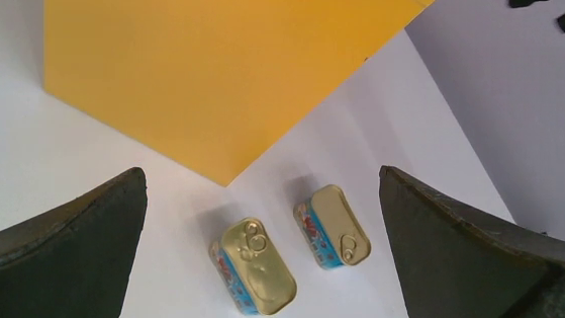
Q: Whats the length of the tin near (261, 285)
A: around 3.9 inches
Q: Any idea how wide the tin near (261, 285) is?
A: around 2.7 inches
